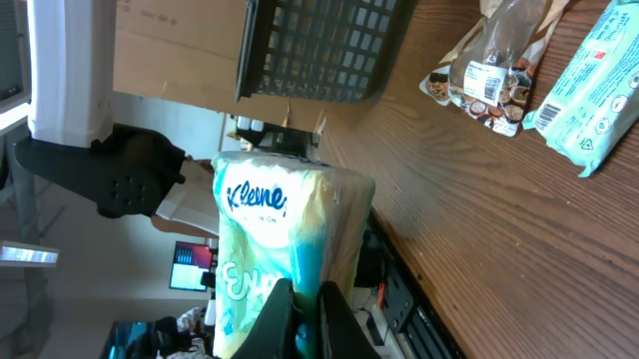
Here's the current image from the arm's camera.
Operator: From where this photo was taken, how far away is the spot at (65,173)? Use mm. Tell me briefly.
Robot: The depth of the spot at (65,173) is 310 millimetres.
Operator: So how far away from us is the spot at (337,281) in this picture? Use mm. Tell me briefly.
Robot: The spot at (337,281) is at a depth of 96 millimetres.
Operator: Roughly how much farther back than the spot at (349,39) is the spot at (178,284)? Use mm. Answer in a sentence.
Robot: Depth-wise, the spot at (178,284) exceeds the spot at (349,39) by 3248 millimetres.
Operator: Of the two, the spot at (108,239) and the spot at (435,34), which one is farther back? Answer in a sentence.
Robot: Of the spot at (108,239) and the spot at (435,34), the one with the larger depth is the spot at (108,239).
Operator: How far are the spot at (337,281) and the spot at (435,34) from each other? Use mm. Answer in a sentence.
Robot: The direct distance between the spot at (337,281) and the spot at (435,34) works out to 516 millimetres.
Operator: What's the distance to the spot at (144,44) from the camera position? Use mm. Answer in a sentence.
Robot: From where the picture was taken, the spot at (144,44) is about 811 millimetres away.
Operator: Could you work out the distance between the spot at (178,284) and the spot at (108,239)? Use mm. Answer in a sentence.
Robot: Measured in 3D, the distance from the spot at (178,284) to the spot at (108,239) is 1510 millimetres.
